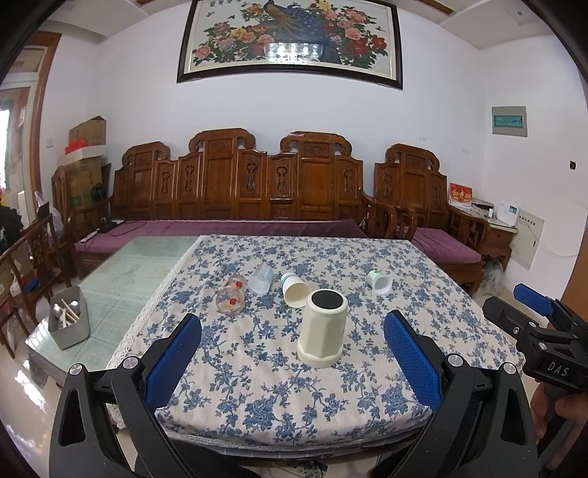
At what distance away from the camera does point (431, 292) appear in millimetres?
615

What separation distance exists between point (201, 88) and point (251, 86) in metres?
0.41

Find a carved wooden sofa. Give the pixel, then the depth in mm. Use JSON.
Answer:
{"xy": [235, 184], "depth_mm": 1565}

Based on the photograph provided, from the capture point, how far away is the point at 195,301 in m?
0.55

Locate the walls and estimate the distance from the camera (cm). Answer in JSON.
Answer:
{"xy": [441, 121], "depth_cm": 141.6}

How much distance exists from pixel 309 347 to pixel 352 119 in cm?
164.7

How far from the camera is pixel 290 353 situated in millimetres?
418

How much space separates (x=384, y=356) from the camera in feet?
1.33

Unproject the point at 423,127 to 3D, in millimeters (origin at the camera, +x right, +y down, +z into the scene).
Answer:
(1083, -1020, 1455)

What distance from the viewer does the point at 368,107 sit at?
4.672 feet

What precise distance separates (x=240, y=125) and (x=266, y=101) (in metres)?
0.27

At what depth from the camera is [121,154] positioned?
1482mm

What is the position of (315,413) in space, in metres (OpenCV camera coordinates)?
(0.036, 0.264, 0.295)

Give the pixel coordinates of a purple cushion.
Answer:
(221,228)

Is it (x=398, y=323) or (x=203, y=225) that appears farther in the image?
(x=203, y=225)

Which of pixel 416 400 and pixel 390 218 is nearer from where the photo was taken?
pixel 416 400

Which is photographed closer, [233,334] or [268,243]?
[233,334]

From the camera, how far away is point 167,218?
1.59m

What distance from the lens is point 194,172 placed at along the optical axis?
1539mm

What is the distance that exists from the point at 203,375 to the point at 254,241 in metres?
0.64
